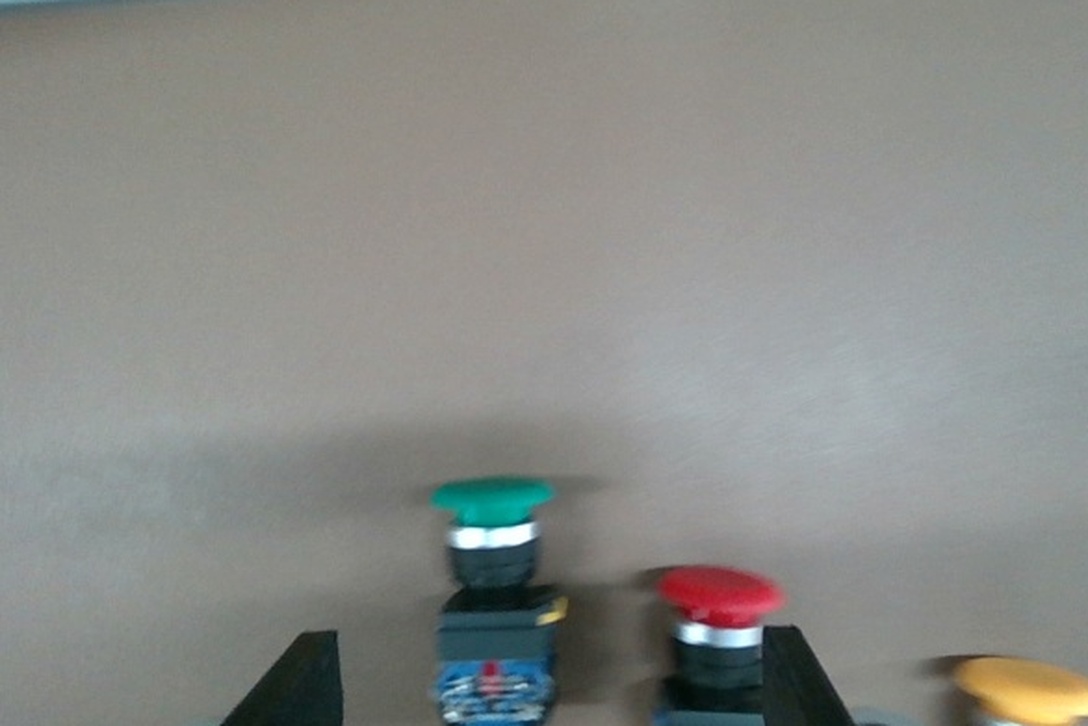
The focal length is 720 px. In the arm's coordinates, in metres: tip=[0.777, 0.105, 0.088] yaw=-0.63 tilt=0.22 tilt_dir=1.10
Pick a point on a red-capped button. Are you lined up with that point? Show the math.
Red-capped button: pixel (715, 684)
Where the gripper would land: (574, 579)
Offset right in the image ≈ 0.044 m
Offset up in the image ≈ -0.028 m
Image right, in the arm's axes = (cos(yaw), sin(yaw)) = (cos(-0.63), sin(-0.63)) = (0.808, -0.589)
Image up, in the arm's axes = (-sin(yaw), cos(yaw)) = (0.589, 0.808)
Move = offset right × image right + offset up × image up = 0.044 × (0.808, -0.589) + (-0.028) × (0.589, 0.808) = (0.019, -0.049) m
Goal = tip + move = (0.777, 0.105) + (0.019, -0.049) = (0.796, 0.056) m
Distance to move = √(0.019² + (-0.049)²) = 0.053 m
Lined up (within 0.02 m)? 0.053 ≥ 0.02, so no
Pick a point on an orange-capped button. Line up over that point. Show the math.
Orange-capped button: pixel (1031, 702)
Where the gripper would land: (574, 579)
Offset right in the image ≈ 0.139 m
Offset up in the image ≈ -0.035 m
Image right, in the arm's axes = (cos(yaw), sin(yaw)) = (cos(-0.63), sin(-0.63)) = (0.808, -0.589)
Image up, in the arm's axes = (-sin(yaw), cos(yaw)) = (0.589, 0.808)
Move = offset right × image right + offset up × image up = 0.139 × (0.808, -0.589) + (-0.035) × (0.589, 0.808) = (0.092, -0.110) m
Goal = tip + move = (0.777, 0.105) + (0.092, -0.110) = (0.869, -0.005) m
Distance to move = √(0.092² + (-0.110)²) = 0.143 m
Lined up already (within 0.02 m)? 0.143 ≥ 0.02, so no
